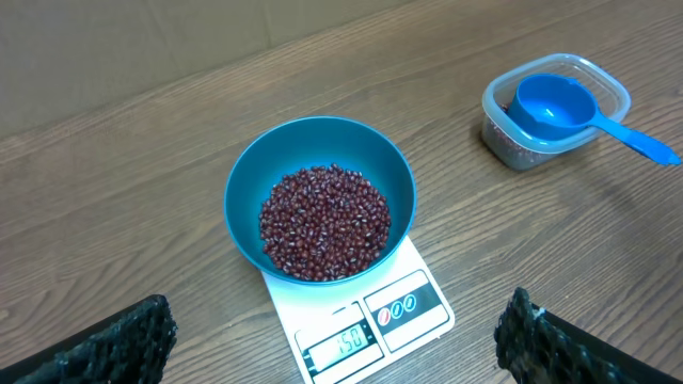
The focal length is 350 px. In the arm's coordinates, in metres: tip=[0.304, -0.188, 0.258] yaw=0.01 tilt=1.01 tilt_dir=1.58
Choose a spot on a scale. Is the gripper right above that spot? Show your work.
Scale: at (406, 319)
Where the gripper would land: (339, 379)
Error right in the image ~ 0.064 m
Error up in the image ~ 0.050 m
Image right, in the arm's axes = (cos(yaw), sin(yaw)) = (cos(0.01), sin(0.01)) = (1.000, 0.010)
Image up, in the arm's axes = (-sin(yaw), cos(yaw)) = (-0.010, 1.000)
Move = error right * image right + error up * image up = 0.064 * (1.000, 0.010) + 0.050 * (-0.010, 1.000) = (0.064, 0.051) m
New position = tip + move = (0.304, -0.188) + (0.064, 0.051) = (0.368, -0.137) m
Distance to move = sqrt(0.064**2 + 0.051**2) = 0.082 m
Lined up (within 0.02 m)? 0.082 >= 0.02, so no
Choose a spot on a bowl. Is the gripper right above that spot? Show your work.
Bowl: at (319, 144)
Where the gripper would land: (339, 379)
Error right in the image ~ -0.024 m
Error up in the image ~ 0.215 m
Image right, in the arm's axes = (cos(yaw), sin(yaw)) = (cos(0.01), sin(0.01)) = (1.000, 0.010)
Image up, in the arm's axes = (-sin(yaw), cos(yaw)) = (-0.010, 1.000)
Move = error right * image right + error up * image up = -0.024 * (1.000, 0.010) + 0.215 * (-0.010, 1.000) = (-0.026, 0.215) m
New position = tip + move = (0.304, -0.188) + (-0.026, 0.215) = (0.278, 0.027) m
Distance to move = sqrt((-0.026)**2 + 0.215**2) = 0.217 m
Lined up (within 0.02 m)? 0.217 >= 0.02, so no
